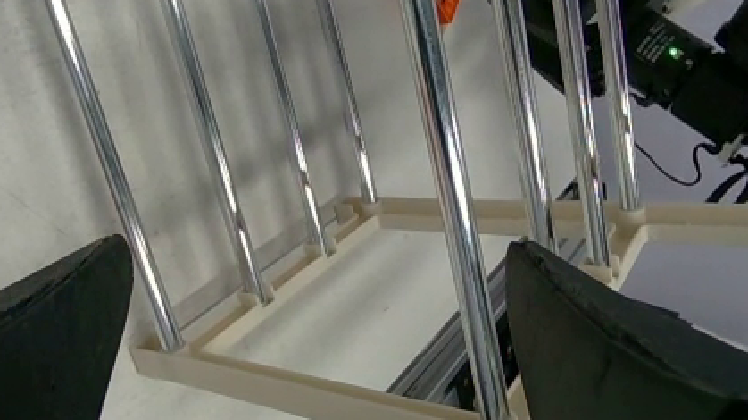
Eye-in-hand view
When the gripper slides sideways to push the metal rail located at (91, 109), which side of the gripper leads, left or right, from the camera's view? Left.
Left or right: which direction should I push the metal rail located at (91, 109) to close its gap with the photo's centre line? Right.
